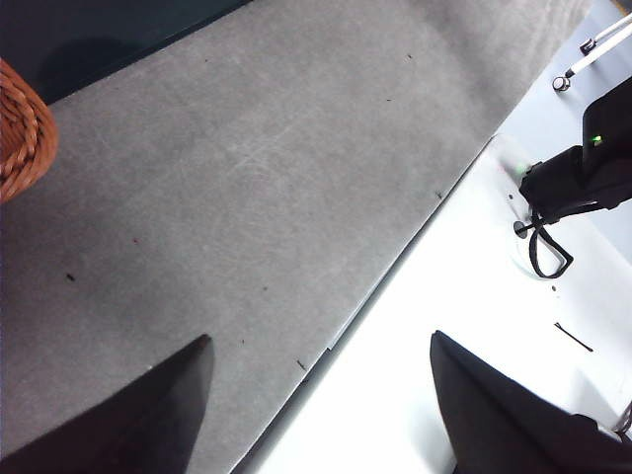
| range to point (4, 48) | 0.29 metres |
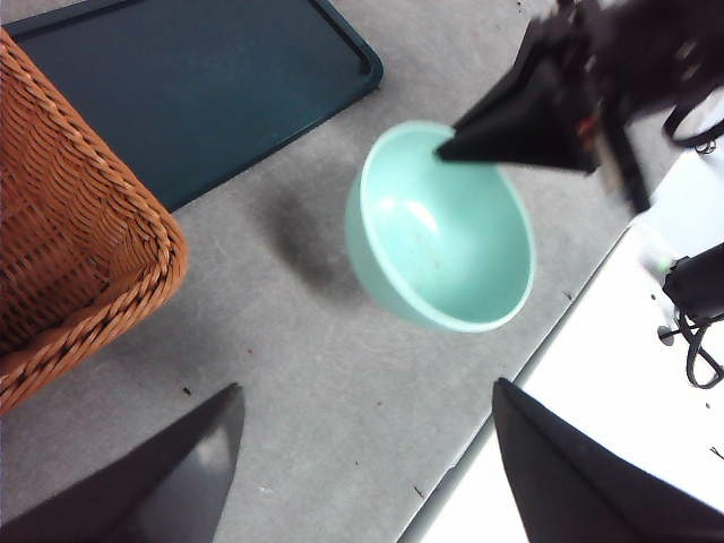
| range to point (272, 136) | 0.39 metres |
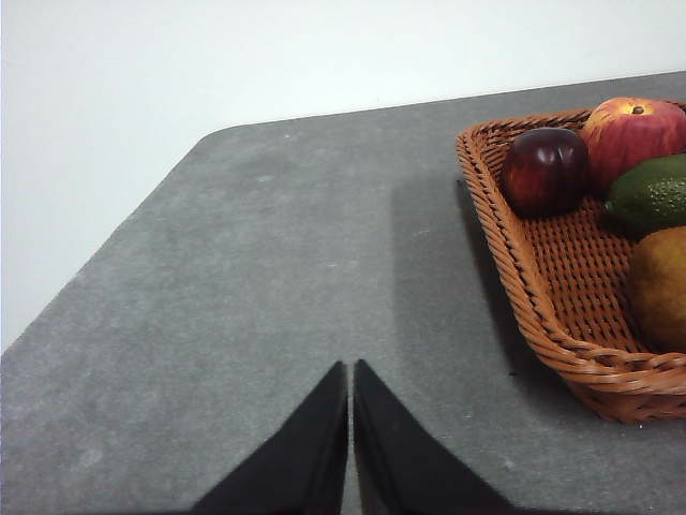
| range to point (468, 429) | 0.24 metres |
